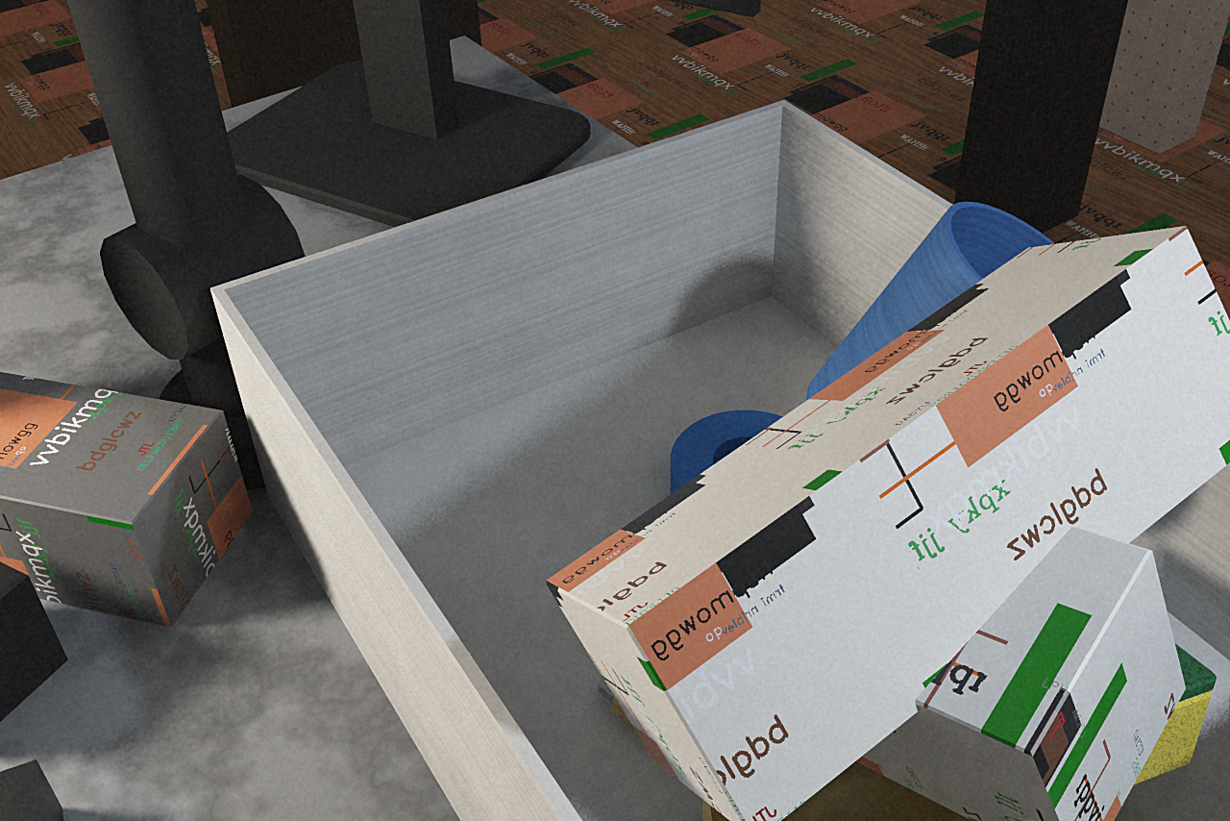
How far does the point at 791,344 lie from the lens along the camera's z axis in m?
0.69

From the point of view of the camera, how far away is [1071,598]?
0.35 m

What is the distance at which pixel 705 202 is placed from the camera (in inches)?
26.06

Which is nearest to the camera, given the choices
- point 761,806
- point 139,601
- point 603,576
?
point 761,806

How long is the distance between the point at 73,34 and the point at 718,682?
2851mm

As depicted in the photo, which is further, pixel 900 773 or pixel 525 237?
pixel 525 237

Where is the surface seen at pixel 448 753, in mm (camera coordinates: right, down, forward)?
(-58, 120, 454)

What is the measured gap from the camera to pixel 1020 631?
35.2 cm

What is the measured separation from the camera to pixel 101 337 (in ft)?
2.37

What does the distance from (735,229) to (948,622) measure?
364 mm

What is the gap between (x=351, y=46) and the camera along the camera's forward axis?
1.90 m

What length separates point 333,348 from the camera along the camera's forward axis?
588mm

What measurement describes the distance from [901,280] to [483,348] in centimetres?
21.7

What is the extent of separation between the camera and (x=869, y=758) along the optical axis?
1.373 feet

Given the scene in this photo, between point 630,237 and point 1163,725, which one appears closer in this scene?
point 1163,725

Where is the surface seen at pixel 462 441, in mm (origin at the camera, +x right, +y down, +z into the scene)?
(-75, 15, 641)

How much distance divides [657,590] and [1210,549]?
286mm
